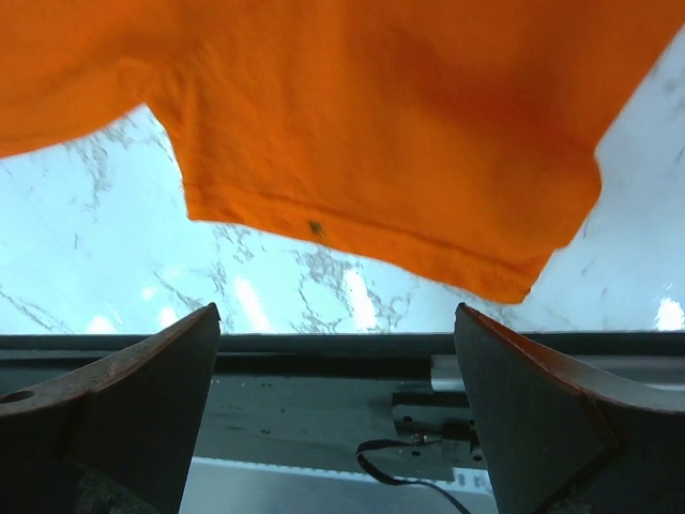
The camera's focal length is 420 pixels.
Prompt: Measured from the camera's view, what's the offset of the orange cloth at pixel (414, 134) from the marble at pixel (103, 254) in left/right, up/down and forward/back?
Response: 17.1 cm right, 4.5 cm up, 8.9 cm back

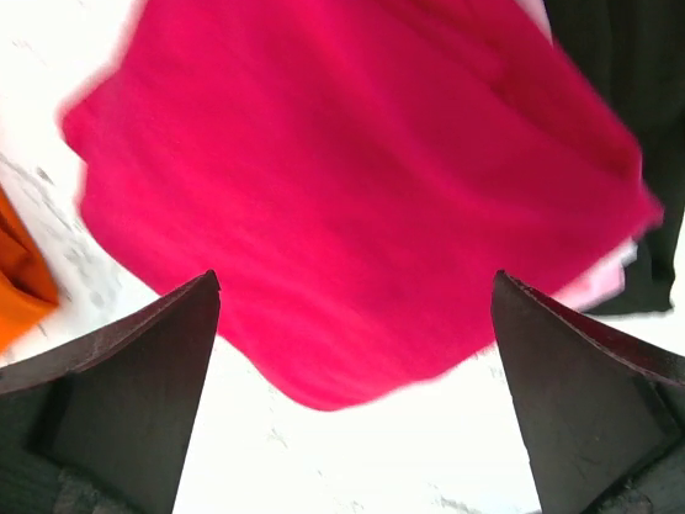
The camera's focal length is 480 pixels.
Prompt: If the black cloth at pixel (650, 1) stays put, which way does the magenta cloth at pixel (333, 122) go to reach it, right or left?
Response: right

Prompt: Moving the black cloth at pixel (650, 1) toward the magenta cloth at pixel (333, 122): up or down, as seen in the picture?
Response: down

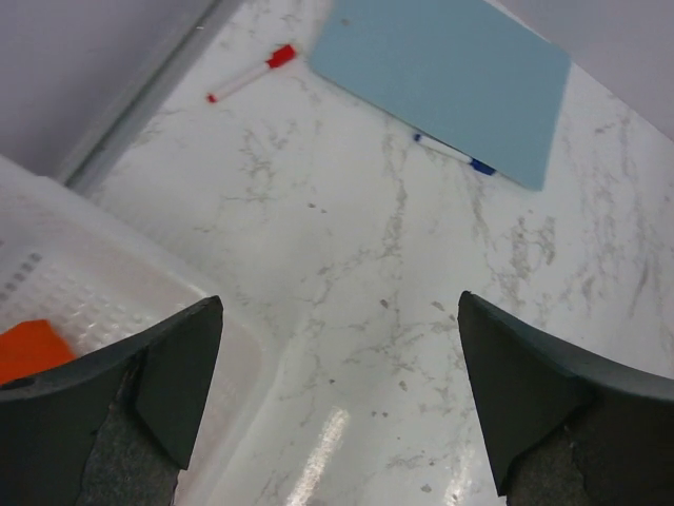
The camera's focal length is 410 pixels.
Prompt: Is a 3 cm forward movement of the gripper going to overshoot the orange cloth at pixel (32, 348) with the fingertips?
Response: no

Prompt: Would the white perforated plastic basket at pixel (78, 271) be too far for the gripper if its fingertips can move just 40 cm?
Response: no

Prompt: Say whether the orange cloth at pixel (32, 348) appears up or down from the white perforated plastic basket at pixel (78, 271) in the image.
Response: down

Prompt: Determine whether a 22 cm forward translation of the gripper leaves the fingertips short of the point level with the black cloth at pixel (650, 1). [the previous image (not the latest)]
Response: no

